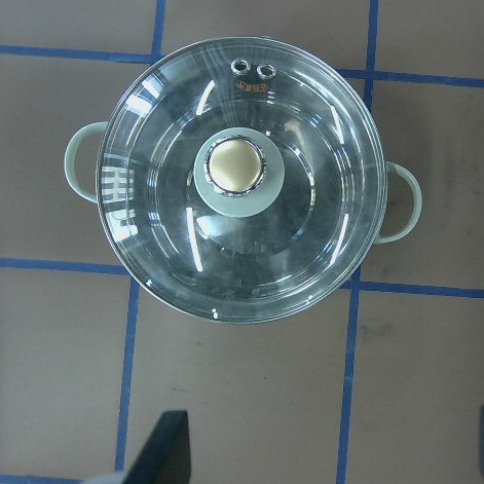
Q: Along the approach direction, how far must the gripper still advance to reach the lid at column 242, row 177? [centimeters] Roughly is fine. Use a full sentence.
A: Looking down the gripper's axis, the fingertips are behind the lid at column 242, row 177 by 18 cm.
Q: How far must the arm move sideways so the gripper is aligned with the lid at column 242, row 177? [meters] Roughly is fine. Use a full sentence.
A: The left-right offset of the lid at column 242, row 177 with respect to the end effector is 0.05 m to the left.
